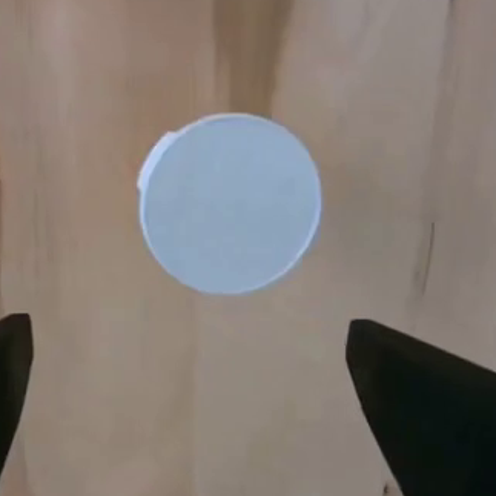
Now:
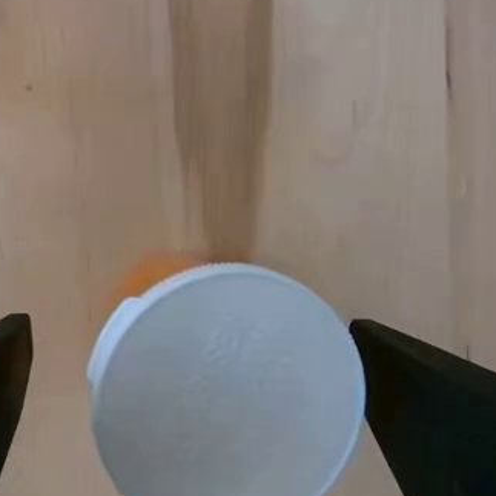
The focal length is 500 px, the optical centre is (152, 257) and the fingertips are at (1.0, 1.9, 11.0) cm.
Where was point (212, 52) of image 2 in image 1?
out of view
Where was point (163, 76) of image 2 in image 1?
out of view
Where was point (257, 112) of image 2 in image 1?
[282, 8]
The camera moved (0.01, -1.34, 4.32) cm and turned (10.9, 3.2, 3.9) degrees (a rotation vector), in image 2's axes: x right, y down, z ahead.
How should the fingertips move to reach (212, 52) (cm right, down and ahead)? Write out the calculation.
Match in image 1: out of view, so can't triangulate
Estimated depth ~ 13.8 cm
Right of the camera = (x - centre x) * depth / focal length = (212 - 152) * 13.8 / 500 = 1.7 cm
Down from the camera = (y - centre y) * depth / focal length = (52 - 257) * 13.8 / 500 = -5.7 cm
Offset = (right, down, depth) - fingertips = (1.7, -5.7, 13.8) - (1.0, 1.9, 11.0) = (0.7, -7.6, 2.8) cm
Between the fingers? no
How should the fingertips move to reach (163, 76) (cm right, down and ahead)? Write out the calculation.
Match in image 1: out of view, so can't triangulate
Estimated depth ~ 13.7 cm
Right of the camera = (x - centre x) * depth / focal length = (163 - 152) * 13.7 / 500 = 0.3 cm
Down from the camera = (y - centre y) * depth / focal length = (76 - 257) * 13.7 / 500 = -5.0 cm
Offset = (right, down, depth) - fingertips = (0.3, -5.0, 13.7) - (1.0, 1.9, 11.0) = (-0.7, -6.9, 2.7) cm
Between the fingers? no
